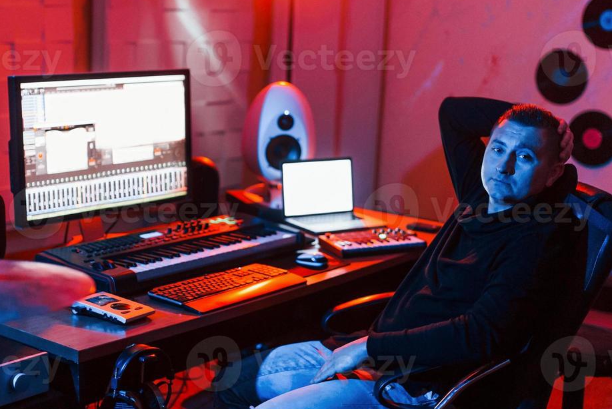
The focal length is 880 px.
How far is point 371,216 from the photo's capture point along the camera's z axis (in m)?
3.47

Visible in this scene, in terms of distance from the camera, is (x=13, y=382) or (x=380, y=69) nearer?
(x=13, y=382)

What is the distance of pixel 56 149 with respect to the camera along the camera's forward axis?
2.61 meters

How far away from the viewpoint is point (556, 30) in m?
4.64

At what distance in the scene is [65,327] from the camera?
225 cm

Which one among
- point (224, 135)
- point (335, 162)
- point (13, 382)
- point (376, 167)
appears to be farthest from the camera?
point (376, 167)

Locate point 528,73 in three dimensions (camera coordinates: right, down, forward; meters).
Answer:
(1.17, -0.69, 4.74)

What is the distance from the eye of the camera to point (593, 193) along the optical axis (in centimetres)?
231

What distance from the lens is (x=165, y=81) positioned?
2917 millimetres

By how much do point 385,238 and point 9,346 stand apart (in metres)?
1.38

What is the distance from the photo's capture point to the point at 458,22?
16.1ft

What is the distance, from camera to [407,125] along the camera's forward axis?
516cm

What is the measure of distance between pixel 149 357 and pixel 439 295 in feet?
2.58

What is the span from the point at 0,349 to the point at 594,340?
188cm

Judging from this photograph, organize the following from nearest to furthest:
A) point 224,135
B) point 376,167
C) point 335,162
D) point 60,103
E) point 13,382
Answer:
point 13,382 < point 60,103 < point 335,162 < point 224,135 < point 376,167

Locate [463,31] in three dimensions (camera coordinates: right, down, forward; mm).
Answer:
(860, -944, 4897)

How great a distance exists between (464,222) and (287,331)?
1035 millimetres

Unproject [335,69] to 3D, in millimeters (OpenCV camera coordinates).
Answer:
(159, -733, 4806)

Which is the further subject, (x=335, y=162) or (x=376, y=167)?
(x=376, y=167)

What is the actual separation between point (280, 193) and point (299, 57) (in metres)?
1.47

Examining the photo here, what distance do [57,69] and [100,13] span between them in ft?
1.10

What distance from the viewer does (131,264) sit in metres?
2.58

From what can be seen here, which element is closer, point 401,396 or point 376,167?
point 401,396
